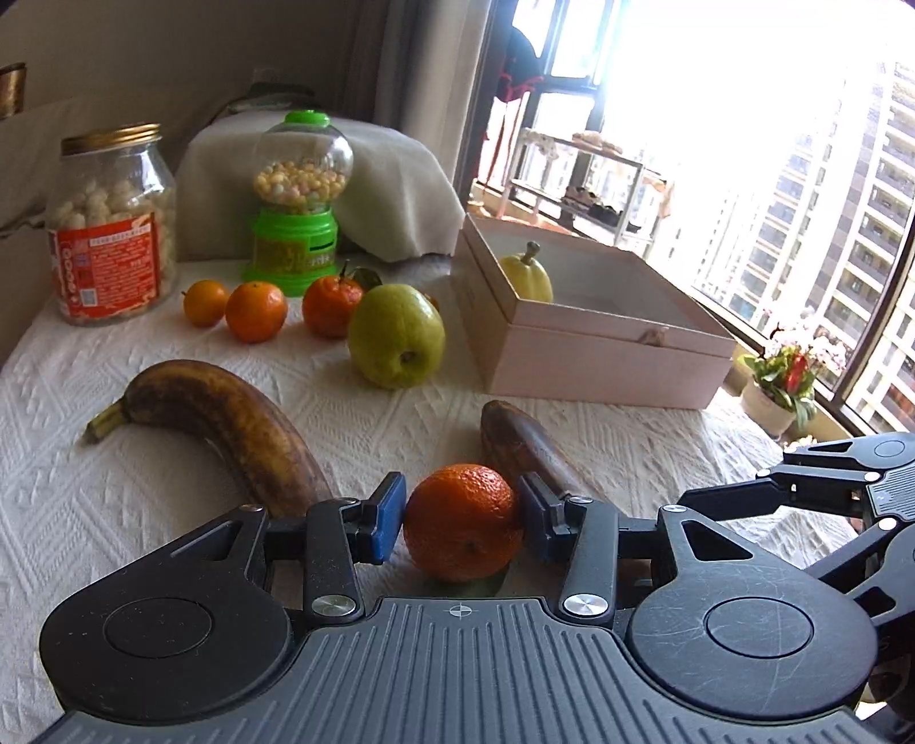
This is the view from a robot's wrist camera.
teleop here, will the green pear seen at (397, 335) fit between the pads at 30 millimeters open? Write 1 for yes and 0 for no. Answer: 0
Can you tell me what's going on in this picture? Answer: A black gripper holds an orange fruit over a white-covered surface with other fruit, a jar, a green dispenser and an open box, beside a bright window with tall buildings outside.
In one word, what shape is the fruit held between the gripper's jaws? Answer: Round
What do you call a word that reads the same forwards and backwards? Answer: A palindrome
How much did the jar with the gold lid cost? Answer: I can't tell the jar's price from the photo.
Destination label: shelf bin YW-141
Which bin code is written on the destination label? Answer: The bin code is YW-141.
